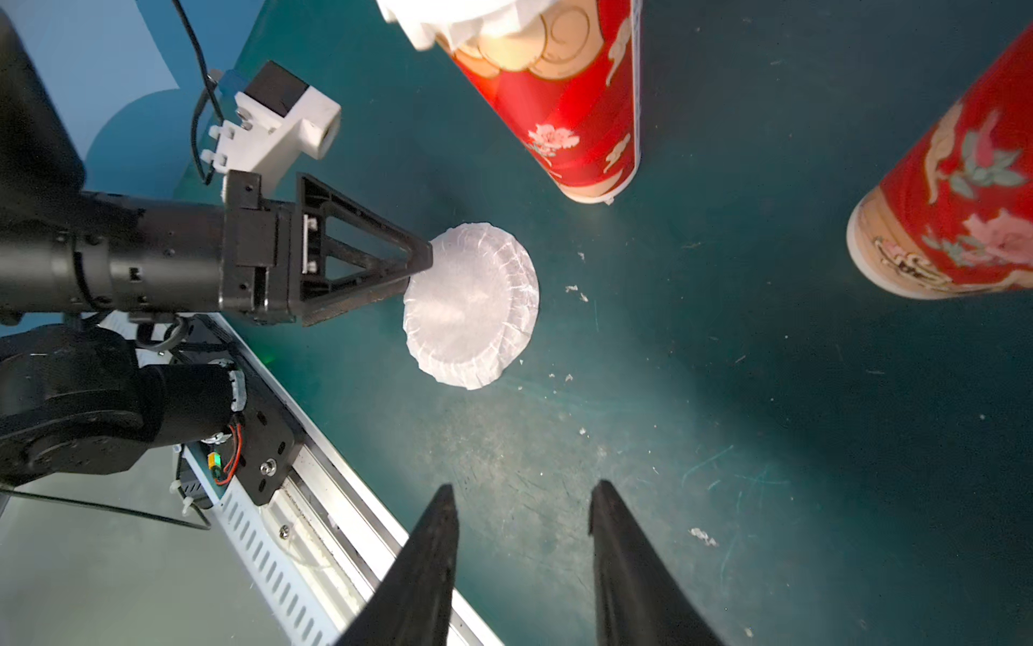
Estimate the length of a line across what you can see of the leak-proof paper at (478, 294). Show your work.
Actual size ≈ 11.6 cm
Edges: (432, 376), (512, 234)
Size in pixels = sqrt((512 - 432)^2 + (376 - 234)^2) = 163 px
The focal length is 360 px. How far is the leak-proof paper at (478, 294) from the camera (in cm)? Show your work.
Depth = focal length * actual size / size in pixels = 360 * 11.6 / 163 = 25.6 cm
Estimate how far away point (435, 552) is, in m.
0.073
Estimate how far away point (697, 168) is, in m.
0.229
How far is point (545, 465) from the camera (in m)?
0.234
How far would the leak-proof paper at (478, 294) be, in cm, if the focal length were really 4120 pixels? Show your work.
Depth = focal length * actual size / size in pixels = 4120 * 11.6 / 163 = 293.2 cm
